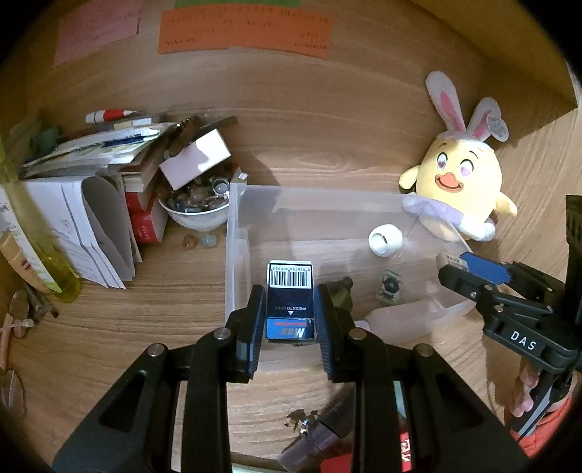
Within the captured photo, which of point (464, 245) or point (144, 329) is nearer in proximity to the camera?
point (144, 329)

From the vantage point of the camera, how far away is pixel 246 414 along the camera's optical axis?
131 mm

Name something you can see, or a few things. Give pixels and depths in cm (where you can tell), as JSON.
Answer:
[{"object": "clear plastic bin", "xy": [238, 218]}, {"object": "small pale box", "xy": [196, 158], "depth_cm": 20.4}, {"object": "small dark box", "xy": [290, 302], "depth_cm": 12.1}, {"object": "white bowl", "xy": [198, 217], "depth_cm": 21.6}]

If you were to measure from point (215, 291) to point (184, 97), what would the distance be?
232 millimetres

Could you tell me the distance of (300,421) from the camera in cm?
13.2

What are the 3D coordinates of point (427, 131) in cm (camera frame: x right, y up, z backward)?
(24.3, 18.5, -31.1)

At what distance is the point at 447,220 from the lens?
0.251m

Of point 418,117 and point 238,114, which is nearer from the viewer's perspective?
point 238,114

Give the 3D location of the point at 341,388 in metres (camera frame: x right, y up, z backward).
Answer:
(0.043, -0.131, -0.156)

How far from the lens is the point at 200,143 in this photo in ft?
0.653

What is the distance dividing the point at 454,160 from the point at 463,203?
6.5 centimetres

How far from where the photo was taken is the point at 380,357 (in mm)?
60

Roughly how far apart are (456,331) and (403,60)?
14.78 inches

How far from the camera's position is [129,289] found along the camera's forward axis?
18.9 cm

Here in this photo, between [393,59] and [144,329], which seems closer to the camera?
[144,329]

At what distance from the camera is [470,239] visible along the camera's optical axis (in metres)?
0.333

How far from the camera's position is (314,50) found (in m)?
0.205

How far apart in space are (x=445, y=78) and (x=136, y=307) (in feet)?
1.667
